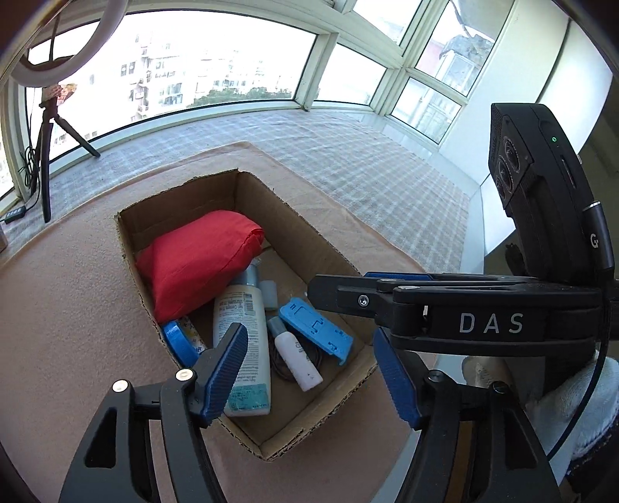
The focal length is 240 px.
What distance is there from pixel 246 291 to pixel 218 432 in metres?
0.130

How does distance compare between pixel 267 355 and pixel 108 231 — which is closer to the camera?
pixel 267 355

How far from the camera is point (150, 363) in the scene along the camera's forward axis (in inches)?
6.50

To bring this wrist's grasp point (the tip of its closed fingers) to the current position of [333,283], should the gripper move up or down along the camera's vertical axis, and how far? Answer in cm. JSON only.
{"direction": "up", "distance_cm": 2.4}

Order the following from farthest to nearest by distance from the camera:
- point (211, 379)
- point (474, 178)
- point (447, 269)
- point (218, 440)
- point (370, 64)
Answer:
point (474, 178), point (370, 64), point (447, 269), point (218, 440), point (211, 379)

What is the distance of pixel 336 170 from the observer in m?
0.485

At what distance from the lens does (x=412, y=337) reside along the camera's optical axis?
68 millimetres

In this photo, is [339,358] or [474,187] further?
[474,187]

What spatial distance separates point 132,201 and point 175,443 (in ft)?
1.127

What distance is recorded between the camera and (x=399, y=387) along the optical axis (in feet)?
0.241

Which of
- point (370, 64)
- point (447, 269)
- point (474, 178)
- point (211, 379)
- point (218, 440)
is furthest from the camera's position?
point (474, 178)

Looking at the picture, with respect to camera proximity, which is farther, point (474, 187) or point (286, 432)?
point (474, 187)

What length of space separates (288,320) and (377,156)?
1.987ft

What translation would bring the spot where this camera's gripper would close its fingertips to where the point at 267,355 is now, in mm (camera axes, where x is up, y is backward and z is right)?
(-39, -49, -35)

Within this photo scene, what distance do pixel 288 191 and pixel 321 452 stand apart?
35.8 centimetres

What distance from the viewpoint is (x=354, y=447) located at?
0.566 ft

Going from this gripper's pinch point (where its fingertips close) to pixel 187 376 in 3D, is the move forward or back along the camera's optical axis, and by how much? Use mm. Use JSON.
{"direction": "back", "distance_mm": 60}

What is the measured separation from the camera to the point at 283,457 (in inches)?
6.00

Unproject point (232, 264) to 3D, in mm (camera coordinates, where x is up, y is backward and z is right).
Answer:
(0, -182, -62)

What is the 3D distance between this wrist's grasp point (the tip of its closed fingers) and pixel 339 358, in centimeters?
9.3

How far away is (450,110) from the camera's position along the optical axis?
0.981 meters

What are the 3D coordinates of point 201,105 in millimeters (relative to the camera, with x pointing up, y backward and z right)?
(420, -481, -291)

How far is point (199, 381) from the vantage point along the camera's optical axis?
0.234 feet

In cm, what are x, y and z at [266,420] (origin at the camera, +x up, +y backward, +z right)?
(-13.3, -16.8, -3.8)

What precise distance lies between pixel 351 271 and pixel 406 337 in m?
0.156

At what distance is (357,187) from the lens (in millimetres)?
460

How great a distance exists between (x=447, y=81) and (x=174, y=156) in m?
1.436
